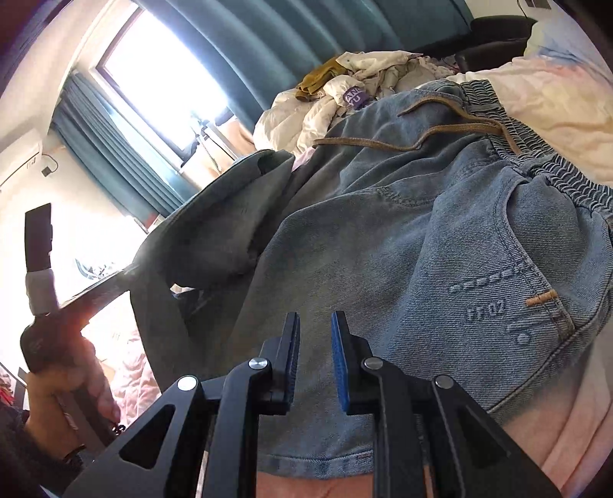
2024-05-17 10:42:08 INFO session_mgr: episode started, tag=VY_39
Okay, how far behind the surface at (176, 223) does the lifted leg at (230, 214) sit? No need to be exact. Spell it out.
Four centimetres

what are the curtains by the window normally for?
They block light and give privacy.

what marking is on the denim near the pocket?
FF02

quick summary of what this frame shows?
A pair of denim pants with an elastic waist and brown drawstring lies on a bed, with black gripper jaws in front and a hand-held gripper lifting one leg at the left.

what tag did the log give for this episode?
VY_39

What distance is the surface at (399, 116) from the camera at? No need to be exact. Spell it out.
Twenty-seven centimetres

